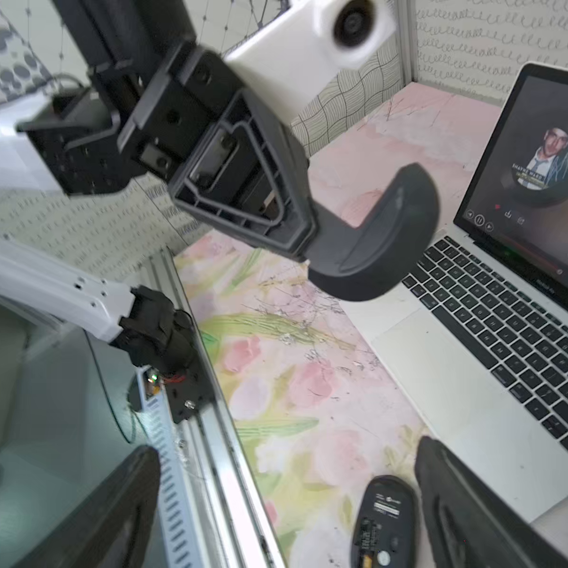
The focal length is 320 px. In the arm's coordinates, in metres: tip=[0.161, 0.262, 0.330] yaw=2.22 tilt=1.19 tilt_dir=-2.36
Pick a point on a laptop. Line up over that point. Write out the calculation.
Laptop: at (558, 328)
Going straight down, the gripper lands at: (382, 534)
Offset right in the image ≈ 0.231 m
Offset up in the image ≈ 0.175 m
Image right, in the arm's axes = (cos(yaw), sin(yaw)) = (cos(2.22), sin(2.22)) = (-0.605, 0.797)
Image up, in the arm's axes = (-sin(yaw), cos(yaw)) = (-0.797, -0.605)
Move = offset right × image right + offset up × image up = 0.231 × (-0.605, 0.797) + 0.175 × (-0.797, -0.605) = (-0.279, 0.078) m
Target = tip + move = (0.161, 0.262) + (-0.279, 0.078) = (-0.118, 0.340) m
Distance to move = √((-0.279)² + 0.078²) = 0.290 m
Lined up already (within 0.02 m)? 0.290 ≥ 0.02, so no
